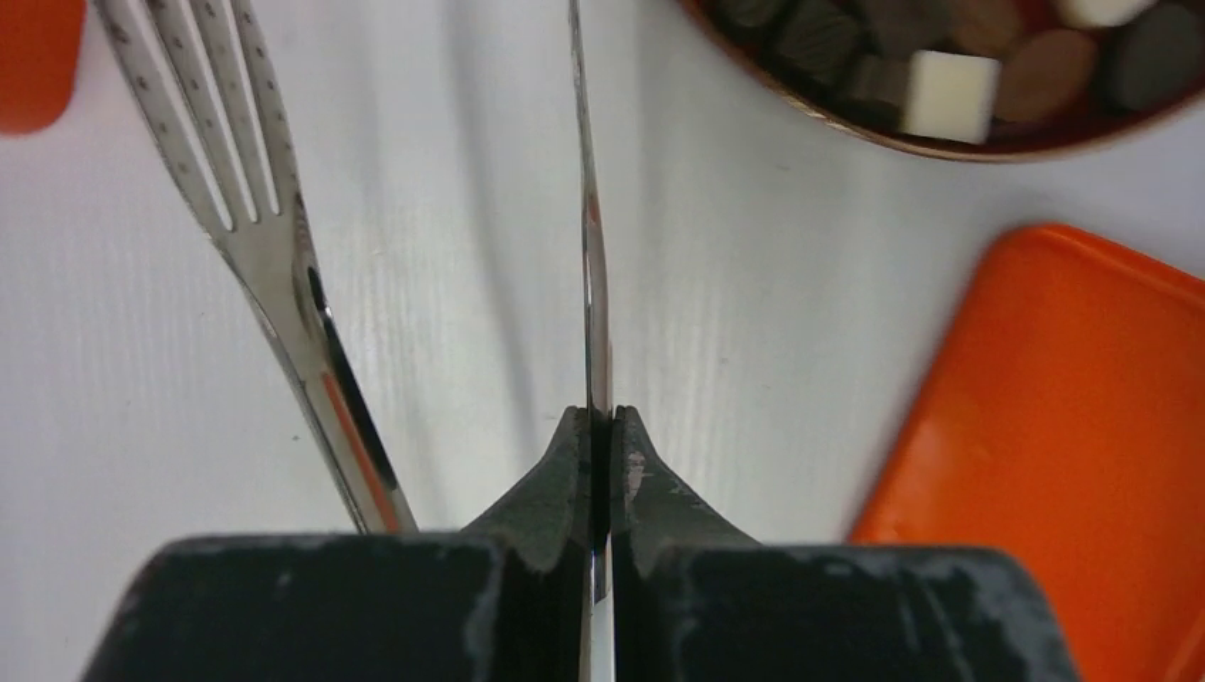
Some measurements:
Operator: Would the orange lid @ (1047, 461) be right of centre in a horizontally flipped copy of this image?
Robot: no
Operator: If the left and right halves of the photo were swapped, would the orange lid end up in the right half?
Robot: no
